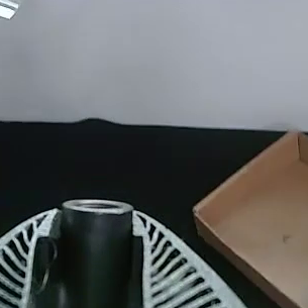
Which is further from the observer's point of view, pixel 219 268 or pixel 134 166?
pixel 134 166

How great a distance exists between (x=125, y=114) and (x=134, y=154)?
60 mm

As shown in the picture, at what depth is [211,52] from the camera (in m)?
0.529

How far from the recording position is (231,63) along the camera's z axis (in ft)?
1.754

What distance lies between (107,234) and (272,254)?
14.77 inches

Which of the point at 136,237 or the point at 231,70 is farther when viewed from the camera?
the point at 231,70

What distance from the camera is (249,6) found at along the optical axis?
47.9cm

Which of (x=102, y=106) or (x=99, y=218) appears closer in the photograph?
(x=99, y=218)

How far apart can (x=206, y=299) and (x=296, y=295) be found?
36.6cm

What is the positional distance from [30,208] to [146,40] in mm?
254

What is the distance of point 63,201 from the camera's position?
573 mm

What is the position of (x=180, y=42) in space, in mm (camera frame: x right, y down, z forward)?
(30, -127, 528)

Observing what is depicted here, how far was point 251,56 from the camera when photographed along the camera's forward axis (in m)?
0.522

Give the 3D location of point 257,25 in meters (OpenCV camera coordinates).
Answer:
(0.107, -0.133, 0.493)

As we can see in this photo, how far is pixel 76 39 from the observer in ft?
1.819

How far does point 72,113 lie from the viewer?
2.152 feet

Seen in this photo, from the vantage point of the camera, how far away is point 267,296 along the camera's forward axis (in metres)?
0.440

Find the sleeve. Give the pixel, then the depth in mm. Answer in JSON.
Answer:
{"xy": [95, 260], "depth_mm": 120}
